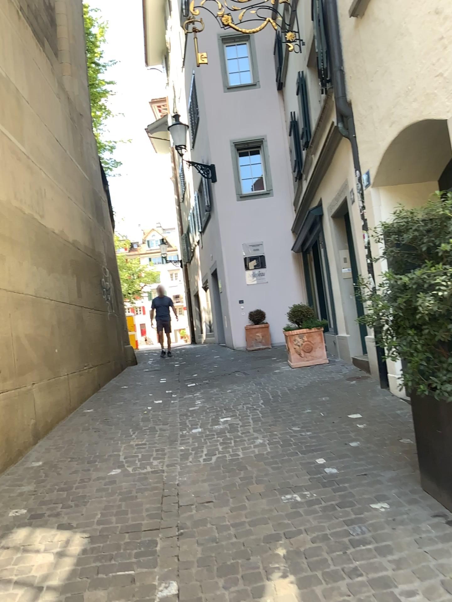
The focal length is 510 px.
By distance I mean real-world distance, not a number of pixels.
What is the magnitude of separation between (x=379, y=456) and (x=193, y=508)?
135 cm

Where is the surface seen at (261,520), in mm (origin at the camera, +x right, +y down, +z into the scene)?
(191, 1223, 2801)

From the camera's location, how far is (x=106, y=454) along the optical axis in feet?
14.0

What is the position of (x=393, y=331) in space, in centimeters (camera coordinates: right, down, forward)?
(90, 17, 272)

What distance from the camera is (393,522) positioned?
2.56 m

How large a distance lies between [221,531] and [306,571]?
614 millimetres

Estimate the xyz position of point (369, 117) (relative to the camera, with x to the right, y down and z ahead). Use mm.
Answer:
(1315, -1676, 4656)

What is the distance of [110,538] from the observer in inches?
109

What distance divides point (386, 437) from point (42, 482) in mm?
2610

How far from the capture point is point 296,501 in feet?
9.75

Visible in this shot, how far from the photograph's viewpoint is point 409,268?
2.65 meters

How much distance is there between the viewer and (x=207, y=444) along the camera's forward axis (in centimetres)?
431

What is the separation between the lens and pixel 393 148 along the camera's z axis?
4.41 m

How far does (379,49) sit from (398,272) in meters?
2.64

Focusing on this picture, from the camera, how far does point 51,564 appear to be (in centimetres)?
256

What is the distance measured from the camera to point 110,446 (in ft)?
14.7
